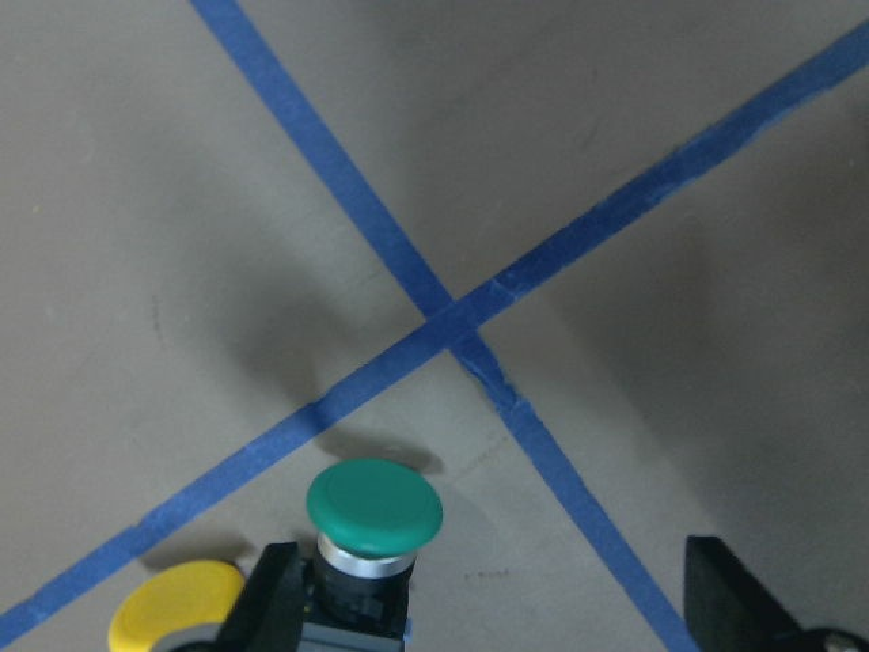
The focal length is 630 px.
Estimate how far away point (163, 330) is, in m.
0.176
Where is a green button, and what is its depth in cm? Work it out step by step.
Location: (375, 508)
Edge pixels: (307, 508), (441, 508)
Apparent span = 441 - 307 = 134 px
Real span ≈ 3.7 cm
Depth = focal length × real span / apparent span = 630 × 3.7 / 134 = 17.4 cm
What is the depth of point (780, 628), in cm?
11.0
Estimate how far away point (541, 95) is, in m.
0.163
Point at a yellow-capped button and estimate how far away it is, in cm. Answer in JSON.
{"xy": [194, 594], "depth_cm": 18.3}
